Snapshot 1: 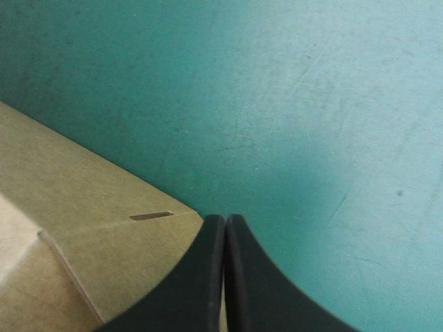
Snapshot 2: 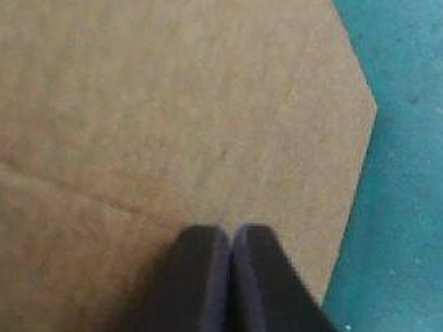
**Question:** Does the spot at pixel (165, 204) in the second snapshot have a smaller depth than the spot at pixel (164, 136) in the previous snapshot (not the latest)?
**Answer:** yes

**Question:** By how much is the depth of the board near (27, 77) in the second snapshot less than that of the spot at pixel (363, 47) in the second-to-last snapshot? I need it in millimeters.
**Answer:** 170 millimetres

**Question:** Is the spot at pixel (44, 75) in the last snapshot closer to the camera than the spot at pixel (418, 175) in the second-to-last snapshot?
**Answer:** yes

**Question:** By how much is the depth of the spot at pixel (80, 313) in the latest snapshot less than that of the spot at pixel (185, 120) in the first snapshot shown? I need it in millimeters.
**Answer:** 177 millimetres

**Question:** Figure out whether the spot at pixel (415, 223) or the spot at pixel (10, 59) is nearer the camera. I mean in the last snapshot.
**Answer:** the spot at pixel (10, 59)

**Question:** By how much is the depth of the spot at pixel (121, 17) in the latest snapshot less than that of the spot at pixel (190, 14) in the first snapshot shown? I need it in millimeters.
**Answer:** 187 millimetres

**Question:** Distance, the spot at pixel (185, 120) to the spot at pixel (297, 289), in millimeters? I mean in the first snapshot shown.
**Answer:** 216 millimetres

